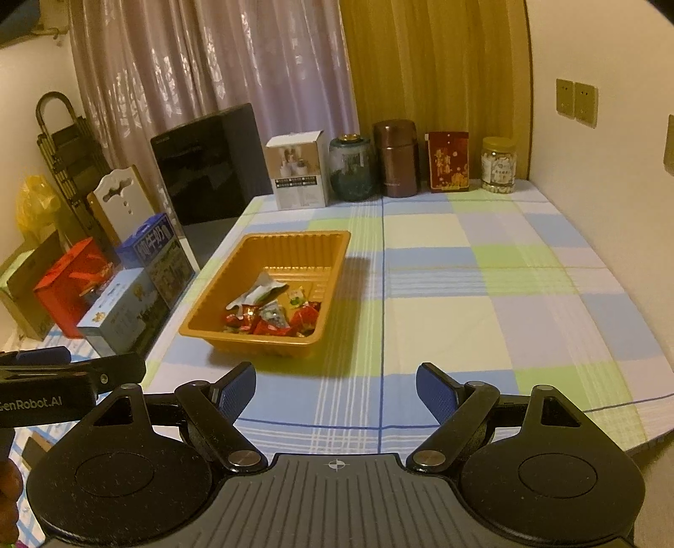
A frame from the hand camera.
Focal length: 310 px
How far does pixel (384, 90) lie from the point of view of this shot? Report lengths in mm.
approx. 703 mm

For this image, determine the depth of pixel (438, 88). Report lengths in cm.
approx. 67.7 cm

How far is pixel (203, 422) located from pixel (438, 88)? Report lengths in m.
approx. 0.887 m

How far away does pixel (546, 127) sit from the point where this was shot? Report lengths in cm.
approx. 61.5 cm

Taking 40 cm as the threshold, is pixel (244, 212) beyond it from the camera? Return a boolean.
true

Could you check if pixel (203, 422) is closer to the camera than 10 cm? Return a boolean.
true

